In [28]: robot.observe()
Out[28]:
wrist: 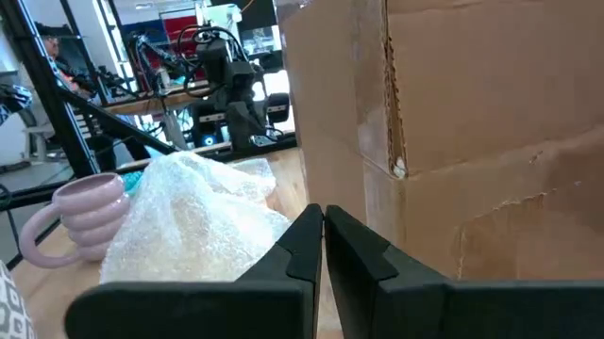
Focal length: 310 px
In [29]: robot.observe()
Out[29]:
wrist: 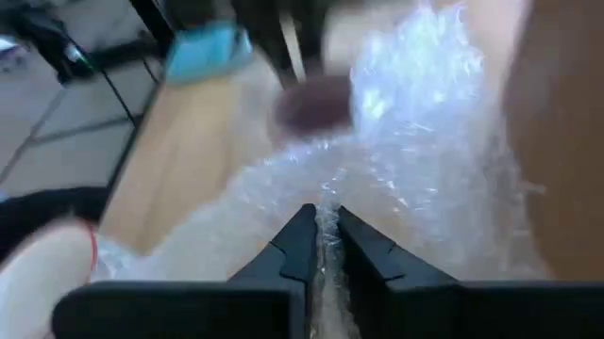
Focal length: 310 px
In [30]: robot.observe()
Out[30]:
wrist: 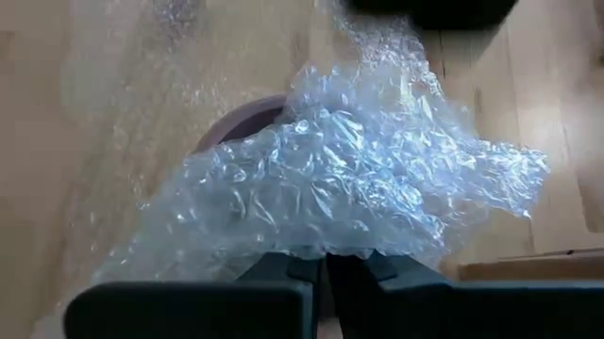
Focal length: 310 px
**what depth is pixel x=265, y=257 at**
6.8 cm

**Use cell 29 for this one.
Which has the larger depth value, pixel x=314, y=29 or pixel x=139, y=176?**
pixel x=139, y=176

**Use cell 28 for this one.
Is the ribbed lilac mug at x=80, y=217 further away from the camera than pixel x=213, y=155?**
nope

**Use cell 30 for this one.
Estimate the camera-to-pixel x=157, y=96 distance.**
17.2 cm

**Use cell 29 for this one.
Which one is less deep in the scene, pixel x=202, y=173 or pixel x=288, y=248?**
pixel x=288, y=248

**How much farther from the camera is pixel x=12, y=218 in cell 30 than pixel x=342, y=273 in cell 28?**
6.3 cm

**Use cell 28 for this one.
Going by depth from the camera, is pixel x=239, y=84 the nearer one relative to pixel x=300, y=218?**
nope

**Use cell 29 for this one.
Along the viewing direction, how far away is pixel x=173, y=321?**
3.4 cm

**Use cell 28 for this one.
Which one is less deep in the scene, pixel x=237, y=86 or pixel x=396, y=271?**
pixel x=396, y=271

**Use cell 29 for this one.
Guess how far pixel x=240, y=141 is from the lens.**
33.0 cm

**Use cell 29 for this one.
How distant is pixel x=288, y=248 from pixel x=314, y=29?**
20.4 cm

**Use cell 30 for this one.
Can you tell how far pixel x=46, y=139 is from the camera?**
15.5 cm

